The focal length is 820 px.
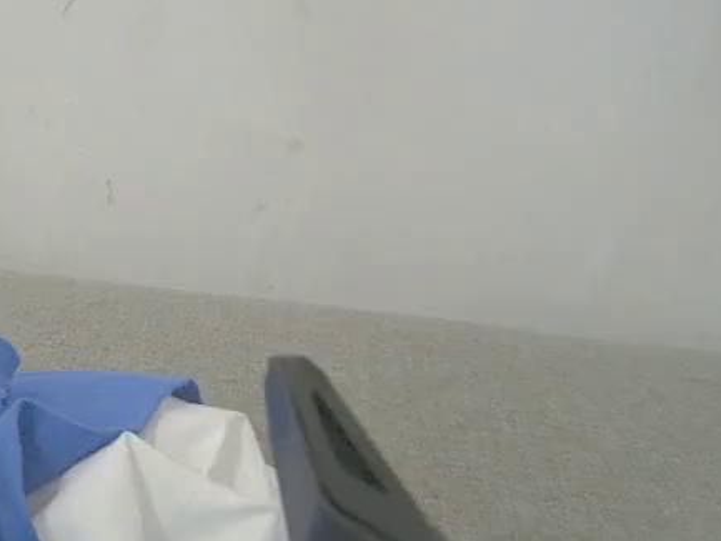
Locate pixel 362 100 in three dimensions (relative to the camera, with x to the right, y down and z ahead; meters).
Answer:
(-0.001, -0.106, 0.540)

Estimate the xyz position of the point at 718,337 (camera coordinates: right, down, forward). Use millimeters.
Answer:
(236, 46, 651)

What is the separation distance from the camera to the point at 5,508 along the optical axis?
17.8 centimetres

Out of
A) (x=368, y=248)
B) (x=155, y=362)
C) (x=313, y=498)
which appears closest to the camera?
(x=313, y=498)

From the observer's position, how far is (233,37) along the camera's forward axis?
0.511 m

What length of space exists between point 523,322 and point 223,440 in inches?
16.78

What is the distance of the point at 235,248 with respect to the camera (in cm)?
58.9

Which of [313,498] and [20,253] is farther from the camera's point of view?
[20,253]

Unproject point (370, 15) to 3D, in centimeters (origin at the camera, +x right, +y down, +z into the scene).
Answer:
(0.4, -15.1, 51.2)

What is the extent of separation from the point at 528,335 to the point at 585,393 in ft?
0.188

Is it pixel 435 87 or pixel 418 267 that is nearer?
pixel 435 87

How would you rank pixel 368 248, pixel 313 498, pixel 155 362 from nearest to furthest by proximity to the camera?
1. pixel 313 498
2. pixel 155 362
3. pixel 368 248

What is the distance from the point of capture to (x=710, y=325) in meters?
0.645

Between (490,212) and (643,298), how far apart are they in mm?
125

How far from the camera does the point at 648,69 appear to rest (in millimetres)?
545

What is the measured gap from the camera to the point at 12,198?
555 millimetres

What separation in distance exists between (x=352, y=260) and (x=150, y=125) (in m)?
0.170

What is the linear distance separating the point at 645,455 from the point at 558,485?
0.171 feet

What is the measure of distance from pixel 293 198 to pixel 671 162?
23.0 cm

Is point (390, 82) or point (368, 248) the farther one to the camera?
point (368, 248)

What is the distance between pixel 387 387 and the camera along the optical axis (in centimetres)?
39.2

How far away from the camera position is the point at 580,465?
0.371 meters

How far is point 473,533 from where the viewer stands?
31.5 cm
